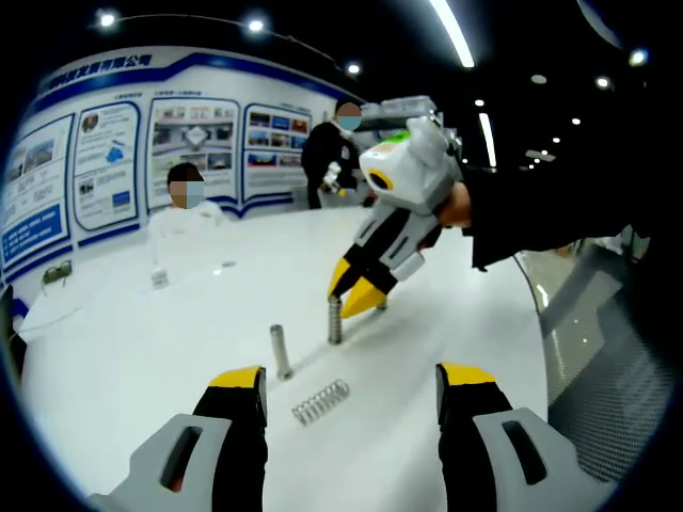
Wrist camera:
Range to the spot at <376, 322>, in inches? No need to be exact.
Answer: 11 inches
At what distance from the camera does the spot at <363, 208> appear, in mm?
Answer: 1545 millimeters
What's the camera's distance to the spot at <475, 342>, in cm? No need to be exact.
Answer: 24 centimeters
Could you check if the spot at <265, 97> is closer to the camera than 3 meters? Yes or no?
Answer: Yes
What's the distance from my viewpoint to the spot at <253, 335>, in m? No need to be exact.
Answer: 0.25 meters
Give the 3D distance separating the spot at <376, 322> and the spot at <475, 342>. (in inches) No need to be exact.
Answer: 5 inches
